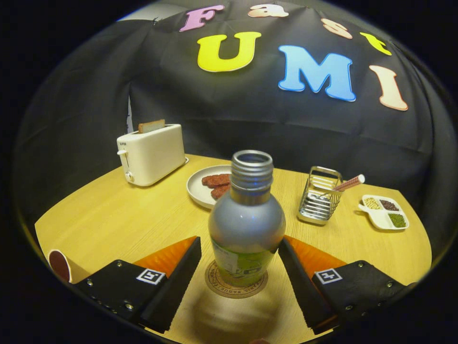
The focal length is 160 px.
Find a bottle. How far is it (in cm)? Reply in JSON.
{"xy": [247, 224], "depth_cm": 9.2}
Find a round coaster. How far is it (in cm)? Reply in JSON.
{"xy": [234, 291], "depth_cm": 14.7}
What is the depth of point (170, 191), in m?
0.397
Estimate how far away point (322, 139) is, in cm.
52.0
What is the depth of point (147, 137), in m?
0.364
